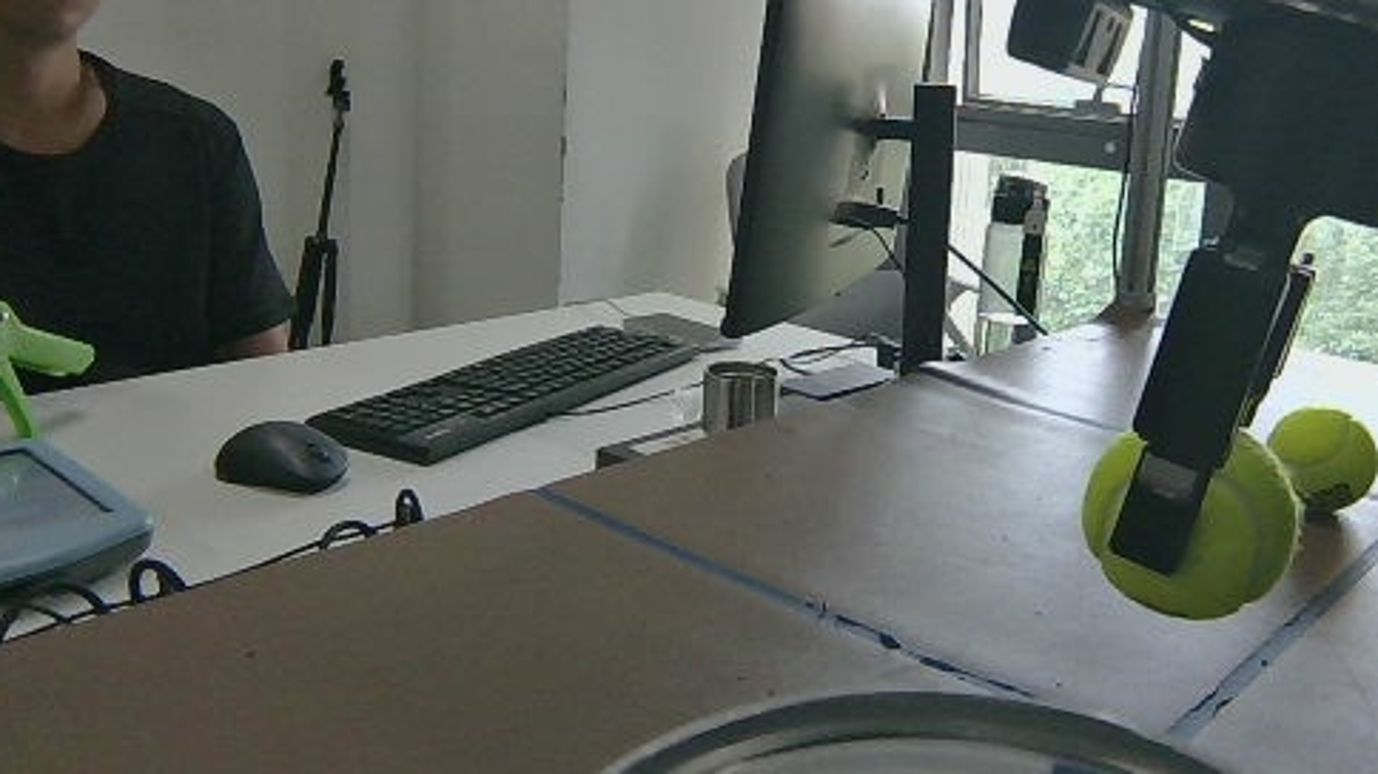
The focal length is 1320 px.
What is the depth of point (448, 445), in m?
1.129
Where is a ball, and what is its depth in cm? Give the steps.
Pixel: (1325, 451)
Opposite edges: (1303, 409), (1354, 498)
Apparent size = sqrt((1354 - 1303)^2 + (498 - 409)^2) = 103 px
Real size: about 6.1 cm
Depth = focal length * real size / apparent size = 1320 * 6.1 / 103 = 78.2 cm
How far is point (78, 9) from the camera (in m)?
1.264
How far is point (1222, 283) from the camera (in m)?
0.388
